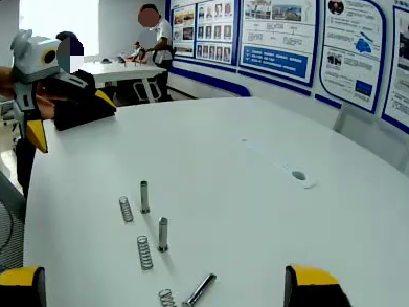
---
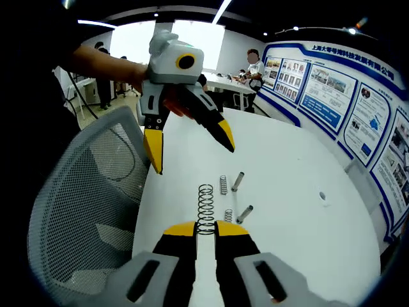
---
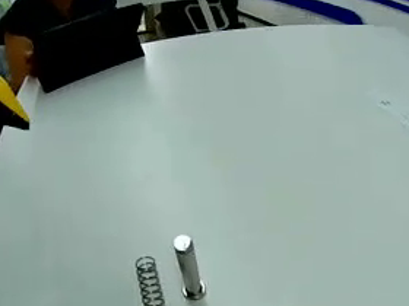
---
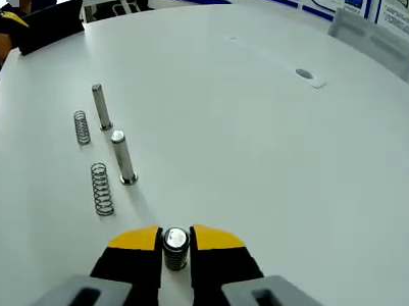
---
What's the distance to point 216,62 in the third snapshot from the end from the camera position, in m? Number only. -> 3.66
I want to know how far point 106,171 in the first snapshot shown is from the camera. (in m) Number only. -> 0.45
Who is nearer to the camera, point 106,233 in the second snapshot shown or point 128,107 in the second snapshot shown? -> point 106,233 in the second snapshot shown
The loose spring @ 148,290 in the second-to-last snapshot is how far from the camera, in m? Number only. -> 0.21
